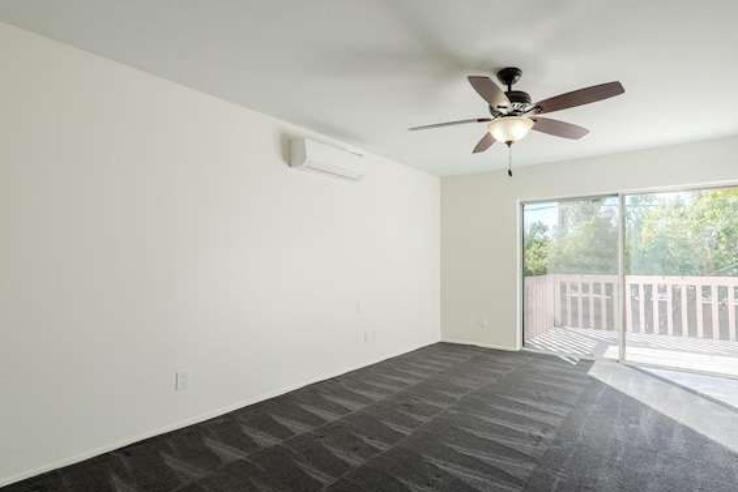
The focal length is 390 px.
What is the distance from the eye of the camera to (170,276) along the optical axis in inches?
111

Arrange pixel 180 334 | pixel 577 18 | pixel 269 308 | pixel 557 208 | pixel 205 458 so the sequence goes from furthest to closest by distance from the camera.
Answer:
pixel 557 208, pixel 269 308, pixel 180 334, pixel 205 458, pixel 577 18

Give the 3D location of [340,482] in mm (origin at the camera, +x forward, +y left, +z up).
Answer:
(2095, 154, -1292)

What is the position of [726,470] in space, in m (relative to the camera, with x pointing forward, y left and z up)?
(2.11, -2.06, -1.29)

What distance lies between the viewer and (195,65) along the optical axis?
2.65m

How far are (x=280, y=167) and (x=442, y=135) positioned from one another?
1.61m

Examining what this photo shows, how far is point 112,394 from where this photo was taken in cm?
253

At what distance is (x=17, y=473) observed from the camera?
2.16 meters

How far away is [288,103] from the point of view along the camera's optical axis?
10.6 feet

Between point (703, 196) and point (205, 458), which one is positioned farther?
point (703, 196)

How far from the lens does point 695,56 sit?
2339 mm

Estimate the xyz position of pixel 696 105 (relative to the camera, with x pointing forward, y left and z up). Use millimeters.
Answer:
(3041, -2650, 1136)

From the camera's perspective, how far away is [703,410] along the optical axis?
2.98m

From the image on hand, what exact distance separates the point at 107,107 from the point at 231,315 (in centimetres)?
166

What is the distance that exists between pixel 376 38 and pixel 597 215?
12.3 ft

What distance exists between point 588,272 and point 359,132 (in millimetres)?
3254

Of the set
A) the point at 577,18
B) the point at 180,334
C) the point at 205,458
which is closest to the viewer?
the point at 577,18

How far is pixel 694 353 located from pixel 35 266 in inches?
229

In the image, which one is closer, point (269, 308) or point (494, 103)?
point (494, 103)

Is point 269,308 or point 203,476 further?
point 269,308

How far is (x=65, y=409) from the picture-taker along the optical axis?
7.67ft

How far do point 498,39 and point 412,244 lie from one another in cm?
330

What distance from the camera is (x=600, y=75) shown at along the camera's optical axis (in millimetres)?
2599
